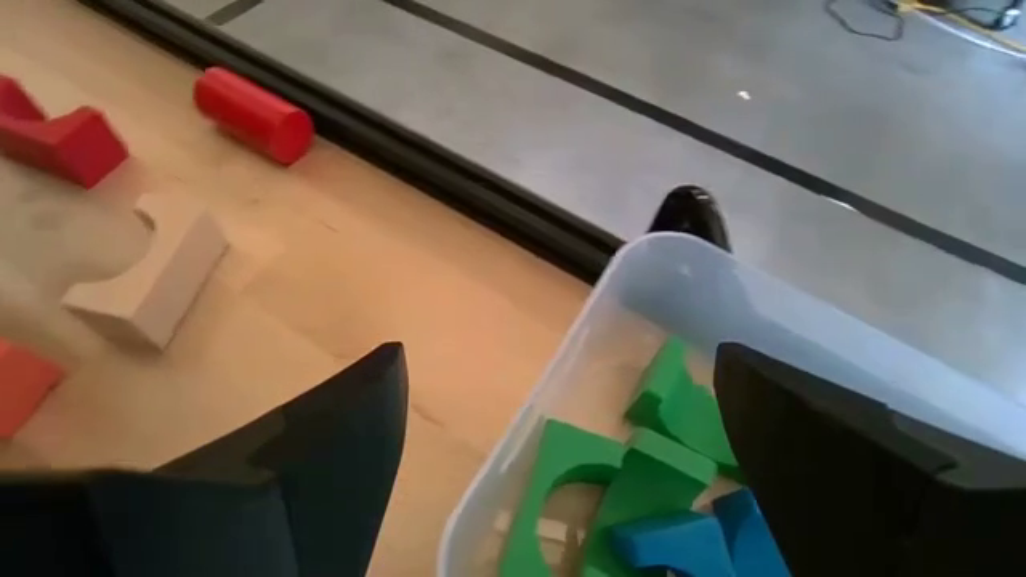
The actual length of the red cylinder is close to 7 centimeters.
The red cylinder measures 3 centimeters across.
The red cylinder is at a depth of 27 centimeters.
